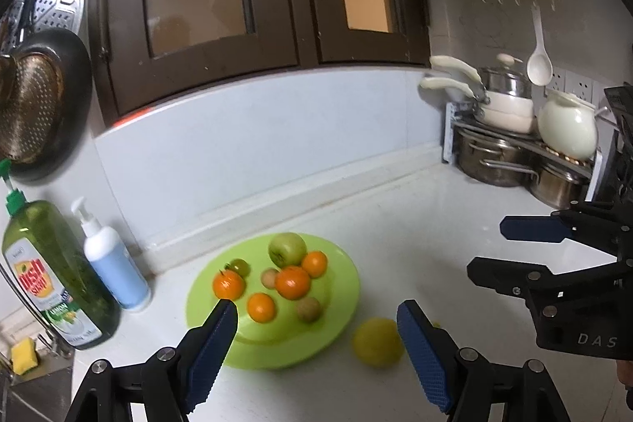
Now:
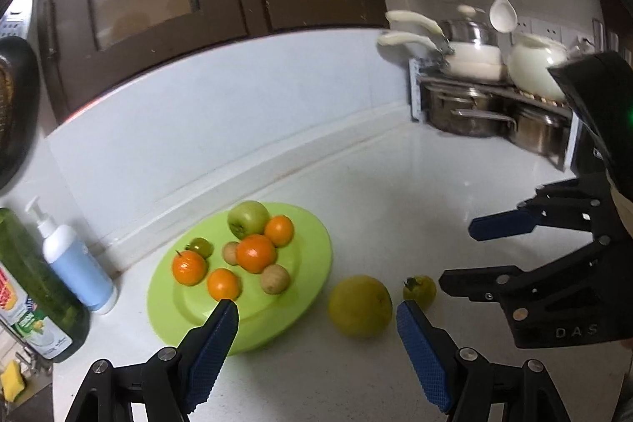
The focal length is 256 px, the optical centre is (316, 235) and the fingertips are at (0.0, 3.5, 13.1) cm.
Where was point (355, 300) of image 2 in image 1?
[377, 338]
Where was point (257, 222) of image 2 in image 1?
[296, 254]
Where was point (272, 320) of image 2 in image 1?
[300, 344]
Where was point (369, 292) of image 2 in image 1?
[390, 333]
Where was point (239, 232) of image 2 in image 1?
[278, 260]
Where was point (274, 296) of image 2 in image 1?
[306, 324]
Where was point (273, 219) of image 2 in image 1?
[310, 253]
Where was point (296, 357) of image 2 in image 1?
[320, 377]
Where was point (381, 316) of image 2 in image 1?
[397, 353]
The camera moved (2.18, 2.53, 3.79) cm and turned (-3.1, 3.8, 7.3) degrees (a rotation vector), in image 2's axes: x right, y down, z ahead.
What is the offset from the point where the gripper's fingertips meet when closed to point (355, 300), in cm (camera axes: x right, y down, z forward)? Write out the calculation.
In image 1: (377, 338)
Lens distortion: too large to triangulate
Depth ≈ 17.7 cm
Right of the camera = (x − centre x) × depth / focal length = (355 − 316) × 17.7 / 256 = 2.7 cm
Down from the camera = (y − centre y) × depth / focal length = (300 − 235) × 17.7 / 256 = 4.5 cm
Offset = (right, down, depth) − fingertips = (2.7, 4.5, 17.7) − (0.0, 3.5, 13.1) = (2.7, 1.0, 4.6) cm
Would the fingertips close on that exact spot? no
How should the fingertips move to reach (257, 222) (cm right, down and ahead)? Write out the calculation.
In image 1: (296, 254)
Lens distortion: small
Corrected for the turn = (296, 254) rotated by (3.1, -3.8, -7.3) degrees = (281, 244)
Shift in x = 281 − 257 = 24 px
Pixels from centre = 281 − 316 = -35 px
Depth = (focal length × move right − pixels from centre × move ahead) / shift = (256 × 2.18 − (-35) × 3.79) / 24 = (558.08 − (-132.65)) / 24 = 690.73 / 24 = 28.8 cm
Right of the camera ≈ -6.8 cm
Down from the camera ≈ -1.5 cm
Offset = (right, down, depth) − fingertips = (-6.8, -1.5, 28.8) − (0.0, 3.5, 13.1) = (-6.8, -5.0, 15.7) cm
Would the fingertips close on that exact spot? no
